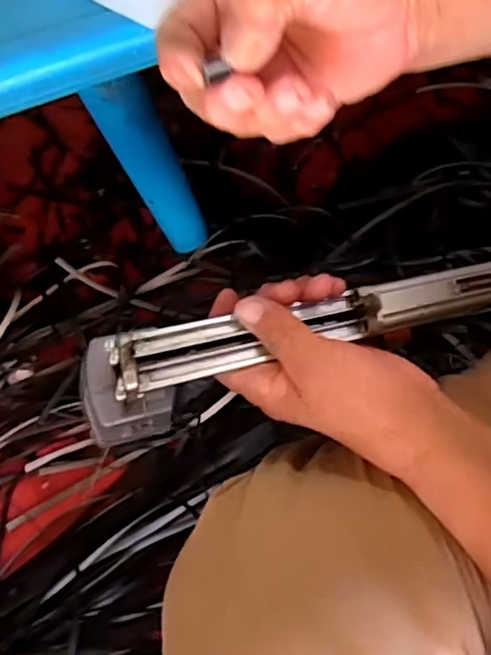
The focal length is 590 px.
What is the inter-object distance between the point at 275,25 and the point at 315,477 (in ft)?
0.777

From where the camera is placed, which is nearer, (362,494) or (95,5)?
(362,494)

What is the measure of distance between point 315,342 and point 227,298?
0.206 ft

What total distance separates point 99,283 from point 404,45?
2.202 feet

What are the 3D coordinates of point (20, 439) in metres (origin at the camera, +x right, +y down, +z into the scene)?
(-0.282, 0.134, 0.822)

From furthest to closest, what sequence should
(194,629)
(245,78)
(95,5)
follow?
(95,5)
(194,629)
(245,78)

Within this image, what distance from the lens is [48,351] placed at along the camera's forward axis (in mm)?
844

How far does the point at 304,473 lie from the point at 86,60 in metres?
0.299

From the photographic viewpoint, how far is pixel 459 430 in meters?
0.302

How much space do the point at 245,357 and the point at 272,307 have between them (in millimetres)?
33

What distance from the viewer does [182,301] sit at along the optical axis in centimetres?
83.3

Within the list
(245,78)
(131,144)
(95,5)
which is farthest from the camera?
(131,144)

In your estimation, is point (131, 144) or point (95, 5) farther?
point (131, 144)

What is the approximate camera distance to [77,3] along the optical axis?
0.385 meters

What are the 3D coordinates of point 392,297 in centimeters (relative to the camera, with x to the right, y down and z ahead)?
(8.7, -1.9, 33.9)

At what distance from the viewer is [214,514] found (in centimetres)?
34.9

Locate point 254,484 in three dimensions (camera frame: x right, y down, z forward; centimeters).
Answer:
(0.7, 8.5, 35.1)

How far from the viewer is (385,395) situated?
0.308m

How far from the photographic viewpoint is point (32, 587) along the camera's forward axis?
768 mm

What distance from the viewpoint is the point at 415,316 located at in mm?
341

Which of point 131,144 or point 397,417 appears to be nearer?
point 397,417

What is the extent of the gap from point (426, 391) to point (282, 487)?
95 millimetres

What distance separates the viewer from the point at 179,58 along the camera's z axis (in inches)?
8.66
